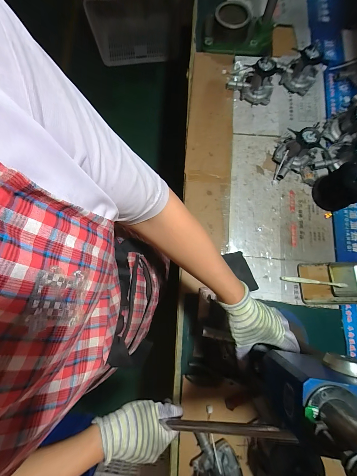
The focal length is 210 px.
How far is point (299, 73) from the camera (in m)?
0.642
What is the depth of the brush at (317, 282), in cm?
59.3
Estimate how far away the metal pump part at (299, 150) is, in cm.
63.5
